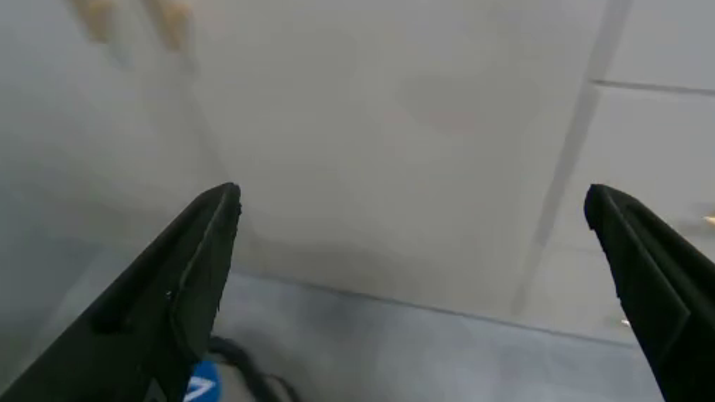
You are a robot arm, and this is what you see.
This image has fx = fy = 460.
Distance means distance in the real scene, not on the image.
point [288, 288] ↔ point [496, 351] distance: 0.39 m
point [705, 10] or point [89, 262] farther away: point [89, 262]
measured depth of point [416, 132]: 0.49 m
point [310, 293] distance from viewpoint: 0.85 m
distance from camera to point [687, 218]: 0.48 m
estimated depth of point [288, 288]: 0.86 m
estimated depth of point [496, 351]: 0.76 m
